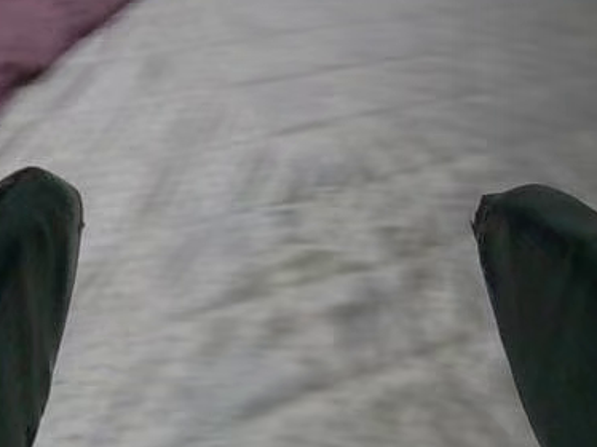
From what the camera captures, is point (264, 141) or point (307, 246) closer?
point (307, 246)

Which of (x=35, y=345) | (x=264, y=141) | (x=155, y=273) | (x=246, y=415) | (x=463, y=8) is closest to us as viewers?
(x=35, y=345)

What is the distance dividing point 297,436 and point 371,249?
7.92 inches

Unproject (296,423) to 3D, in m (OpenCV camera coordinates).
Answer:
(-0.003, 0.143, 0.480)

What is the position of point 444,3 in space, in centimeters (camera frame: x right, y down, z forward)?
(22.5, -34.2, 101.4)

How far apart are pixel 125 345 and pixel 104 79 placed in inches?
13.94

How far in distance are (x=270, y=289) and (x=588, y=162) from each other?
443mm

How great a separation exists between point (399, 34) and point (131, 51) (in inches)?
15.10

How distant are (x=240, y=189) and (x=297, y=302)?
0.456 ft

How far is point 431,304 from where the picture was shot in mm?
586

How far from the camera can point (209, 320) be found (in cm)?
52.5

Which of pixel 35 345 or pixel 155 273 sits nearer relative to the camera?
pixel 35 345

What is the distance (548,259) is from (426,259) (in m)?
0.544

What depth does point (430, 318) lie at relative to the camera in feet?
1.884

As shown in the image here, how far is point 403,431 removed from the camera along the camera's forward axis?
1.624 ft

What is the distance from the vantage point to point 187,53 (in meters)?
0.786

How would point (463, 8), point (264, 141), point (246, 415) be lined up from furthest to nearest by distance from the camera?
point (463, 8) → point (264, 141) → point (246, 415)

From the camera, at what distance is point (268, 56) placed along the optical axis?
814 millimetres

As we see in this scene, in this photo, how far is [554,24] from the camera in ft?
3.398

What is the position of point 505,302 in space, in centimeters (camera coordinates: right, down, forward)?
(3.0, 1.1, 10.1)

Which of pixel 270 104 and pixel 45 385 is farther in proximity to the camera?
pixel 270 104

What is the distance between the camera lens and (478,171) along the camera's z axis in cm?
73.1

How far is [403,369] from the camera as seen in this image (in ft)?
1.746
